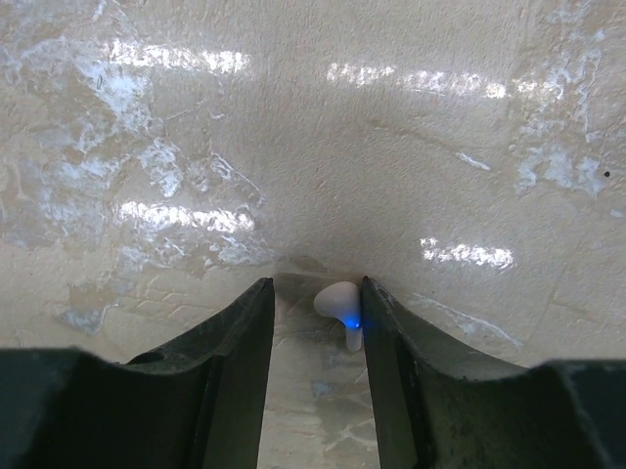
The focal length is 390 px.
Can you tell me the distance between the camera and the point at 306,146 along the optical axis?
0.138m

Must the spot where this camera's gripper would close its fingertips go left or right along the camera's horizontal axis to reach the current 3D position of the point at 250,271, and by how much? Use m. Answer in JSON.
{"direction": "left", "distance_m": 0.027}

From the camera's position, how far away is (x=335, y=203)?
0.471ft

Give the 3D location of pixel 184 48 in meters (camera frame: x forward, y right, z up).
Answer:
(0.133, -0.048, 0.067)

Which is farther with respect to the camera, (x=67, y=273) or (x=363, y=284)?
(x=67, y=273)

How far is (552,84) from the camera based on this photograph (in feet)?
0.407

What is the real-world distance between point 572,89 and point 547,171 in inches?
1.06

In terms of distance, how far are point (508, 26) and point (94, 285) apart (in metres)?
0.186

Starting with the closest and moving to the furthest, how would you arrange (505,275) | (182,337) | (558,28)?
(182,337)
(558,28)
(505,275)

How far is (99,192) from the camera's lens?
15.2 centimetres

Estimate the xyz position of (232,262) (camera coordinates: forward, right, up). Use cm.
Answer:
(15.5, -3.6, -0.9)

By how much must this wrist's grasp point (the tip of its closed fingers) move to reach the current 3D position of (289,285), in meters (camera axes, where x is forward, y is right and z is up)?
(0.006, -0.011, 0.000)

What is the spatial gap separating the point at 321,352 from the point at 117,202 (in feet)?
0.338

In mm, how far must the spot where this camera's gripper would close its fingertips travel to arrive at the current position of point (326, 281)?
5

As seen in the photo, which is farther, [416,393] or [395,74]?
[395,74]

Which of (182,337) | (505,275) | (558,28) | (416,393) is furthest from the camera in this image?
(505,275)

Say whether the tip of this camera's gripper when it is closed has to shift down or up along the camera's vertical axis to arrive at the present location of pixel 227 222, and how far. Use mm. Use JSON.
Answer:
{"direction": "up", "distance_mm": 25}

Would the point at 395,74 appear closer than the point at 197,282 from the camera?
Yes

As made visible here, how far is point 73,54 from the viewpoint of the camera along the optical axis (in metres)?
0.137

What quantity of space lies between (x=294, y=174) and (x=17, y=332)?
152 mm

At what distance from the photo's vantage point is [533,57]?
123mm

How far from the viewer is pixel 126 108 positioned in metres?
0.141

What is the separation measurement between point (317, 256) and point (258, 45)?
0.256 feet

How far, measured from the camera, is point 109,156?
0.483 feet

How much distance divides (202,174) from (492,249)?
112 mm

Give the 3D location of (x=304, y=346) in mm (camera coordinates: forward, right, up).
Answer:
(163, -7, -45)

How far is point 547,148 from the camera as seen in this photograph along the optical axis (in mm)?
130
